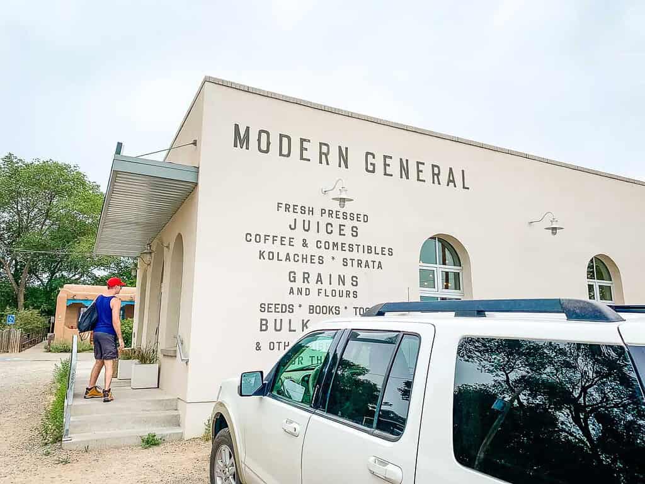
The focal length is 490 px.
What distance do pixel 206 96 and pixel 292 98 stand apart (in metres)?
1.56

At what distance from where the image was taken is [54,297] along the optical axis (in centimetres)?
3794

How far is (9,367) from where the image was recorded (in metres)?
17.6

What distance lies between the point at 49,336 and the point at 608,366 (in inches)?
1291

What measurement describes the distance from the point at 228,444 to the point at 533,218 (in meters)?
8.85

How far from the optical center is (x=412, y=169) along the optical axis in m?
9.48

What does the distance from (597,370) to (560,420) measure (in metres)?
0.21

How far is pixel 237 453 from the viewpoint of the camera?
369cm

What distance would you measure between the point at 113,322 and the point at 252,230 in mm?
2529

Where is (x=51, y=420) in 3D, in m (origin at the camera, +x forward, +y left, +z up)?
(7.07, 3.91, -2.57)

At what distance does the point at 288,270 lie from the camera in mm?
7938

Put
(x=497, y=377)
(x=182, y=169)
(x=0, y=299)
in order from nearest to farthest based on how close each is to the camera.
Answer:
(x=497, y=377) < (x=182, y=169) < (x=0, y=299)

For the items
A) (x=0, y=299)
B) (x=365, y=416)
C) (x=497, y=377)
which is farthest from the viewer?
(x=0, y=299)

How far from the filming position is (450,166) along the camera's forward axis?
32.6 feet

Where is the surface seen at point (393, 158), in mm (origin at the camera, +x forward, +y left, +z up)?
(9336, -1362, 1590)

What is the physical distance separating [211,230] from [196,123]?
1.97 meters

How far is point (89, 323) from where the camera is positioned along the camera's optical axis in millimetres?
7367

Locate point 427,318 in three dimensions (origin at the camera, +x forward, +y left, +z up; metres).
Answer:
(2.40, -0.51, -0.37)

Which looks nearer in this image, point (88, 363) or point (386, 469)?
point (386, 469)

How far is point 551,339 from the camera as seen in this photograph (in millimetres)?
1745

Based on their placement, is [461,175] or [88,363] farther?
[88,363]

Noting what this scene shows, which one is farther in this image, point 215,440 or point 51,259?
point 51,259

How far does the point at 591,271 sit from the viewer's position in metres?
11.6
